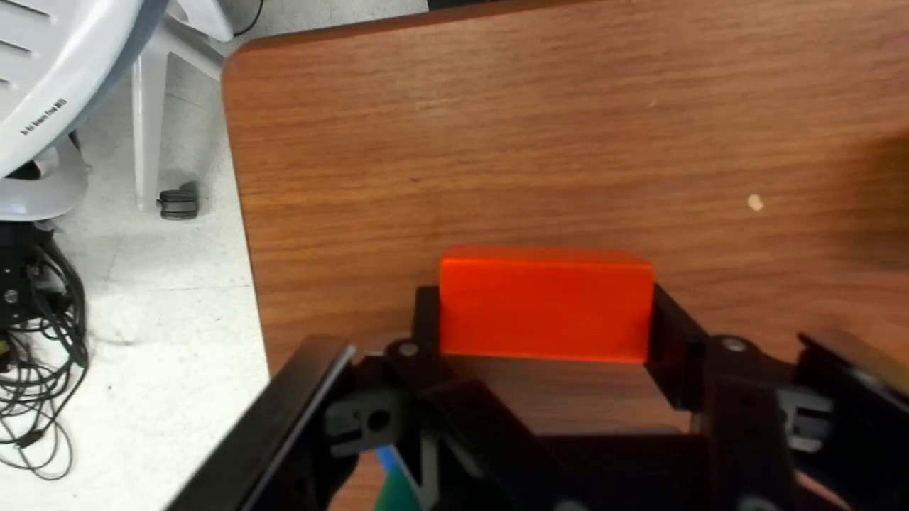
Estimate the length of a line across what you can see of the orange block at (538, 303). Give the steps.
Physical size ≈ 6.0 cm
Edge pixels: (439, 298), (652, 309)
Apparent size = √((652 - 439)² + (309 - 298)²) = 213 px
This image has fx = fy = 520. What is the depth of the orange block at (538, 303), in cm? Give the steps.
Depth = focal length · physical size / apparent size = 520 · 6.0 / 213 = 14.6 cm
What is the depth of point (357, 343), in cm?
20.4
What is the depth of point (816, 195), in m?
0.172
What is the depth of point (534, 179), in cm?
18.3
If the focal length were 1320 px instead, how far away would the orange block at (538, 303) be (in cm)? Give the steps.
Depth = focal length · physical size / apparent size = 1320 · 6.0 / 213 = 37.2 cm
